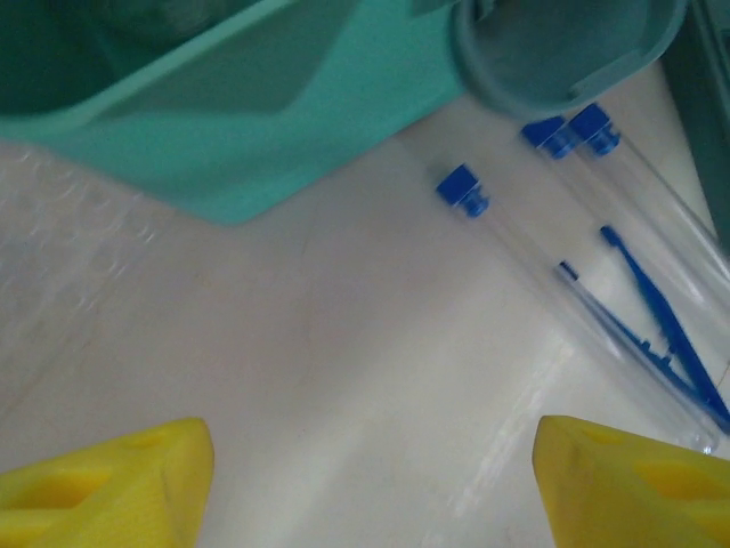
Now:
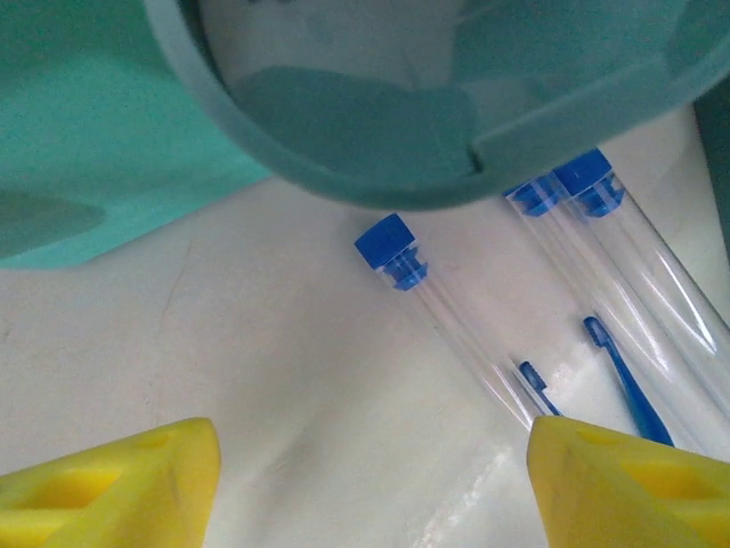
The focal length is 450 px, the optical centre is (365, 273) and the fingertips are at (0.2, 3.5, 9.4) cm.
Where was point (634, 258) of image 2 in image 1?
[633, 182]
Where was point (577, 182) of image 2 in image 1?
[587, 130]
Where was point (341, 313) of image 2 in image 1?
[430, 238]
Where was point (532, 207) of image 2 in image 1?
[556, 152]
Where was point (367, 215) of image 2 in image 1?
[442, 168]
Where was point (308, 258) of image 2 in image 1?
[404, 202]
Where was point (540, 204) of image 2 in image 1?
[561, 150]
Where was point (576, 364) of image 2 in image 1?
[596, 261]
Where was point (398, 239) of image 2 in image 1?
[467, 182]
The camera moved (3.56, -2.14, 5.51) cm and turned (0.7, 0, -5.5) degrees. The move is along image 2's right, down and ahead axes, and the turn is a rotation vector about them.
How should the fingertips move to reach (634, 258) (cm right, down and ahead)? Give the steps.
In image 1: (633, 182)
Lens distortion: small
With the camera's turn undone = (633, 182) rotated by (-0.7, 0, 5.5) degrees = (640, 214)
Shift in y = 214 - 258 = -44 px
Pixels from centre = 214 - 273 = -59 px
Depth = (focal length × move down - pixels from centre × move ahead) / shift = (450 × (-2.14) - (-59) × 5.51) / (-44) = (-963 - (-325.09)) / (-44) = -637.91 / (-44) = 14.5 cm
Right of the camera = (x - centre x) × depth / focal length = (634 - 365) × 14.5 / 450 = 8.7 cm
Down from the camera = (y - centre y) × depth / focal length = (258 - 273) × 14.5 / 450 = -0.5 cm
Offset = (right, down, depth) - fingertips = (8.7, -0.5, 14.5) - (0.2, 3.5, 9.4) = (8.5, -4.0, 5.1) cm
If I closed now, would that point be between the fingertips? no
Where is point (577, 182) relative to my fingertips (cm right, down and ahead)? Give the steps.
In image 1: (587, 130)
Lens distortion: small
With the camera's turn undone = (587, 130) rotated by (-0.7, 0, 5.5) degrees = (599, 158)
Shift in y = 158 - 182 = -24 px
Pixels from centre = 158 - 273 = -115 px
Depth = (focal length × move down - pixels from centre × move ahead) / shift = (450 × (-2.14) - (-115) × 5.51) / (-24) = (-963 - (-633.65)) / (-24) = -329.35 / (-24) = 13.7 cm
Right of the camera = (x - centre x) × depth / focal length = (577 - 365) × 13.7 / 450 = 6.5 cm
Down from the camera = (y - centre y) × depth / focal length = (182 - 273) × 13.7 / 450 = -2.8 cm
Offset = (right, down, depth) - fingertips = (6.5, -2.8, 13.7) - (0.2, 3.5, 9.4) = (6.3, -6.3, 4.3) cm
If I closed now, would that point be between the fingertips? no
